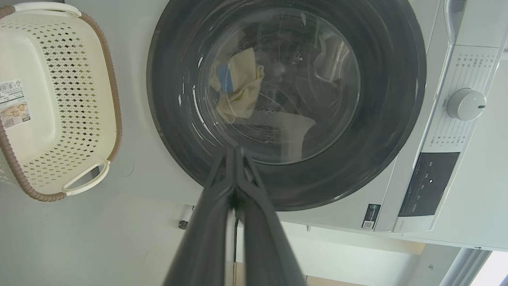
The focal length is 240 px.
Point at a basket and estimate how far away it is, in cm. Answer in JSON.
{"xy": [24, 61], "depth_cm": 43.5}
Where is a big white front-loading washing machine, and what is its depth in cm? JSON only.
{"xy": [400, 12], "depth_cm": 36.3}
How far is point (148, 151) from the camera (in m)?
0.565
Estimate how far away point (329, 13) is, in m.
0.408
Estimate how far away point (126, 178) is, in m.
0.611
